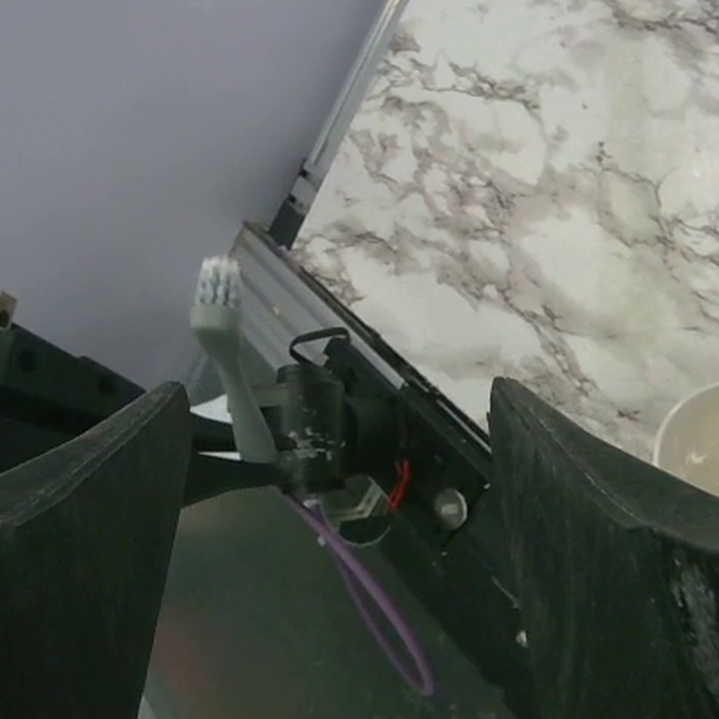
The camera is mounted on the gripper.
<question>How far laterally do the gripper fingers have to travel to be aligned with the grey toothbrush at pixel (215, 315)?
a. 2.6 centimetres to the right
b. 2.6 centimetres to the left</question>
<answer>b.</answer>
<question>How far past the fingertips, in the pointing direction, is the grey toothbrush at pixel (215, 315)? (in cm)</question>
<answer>1.1 centimetres</answer>
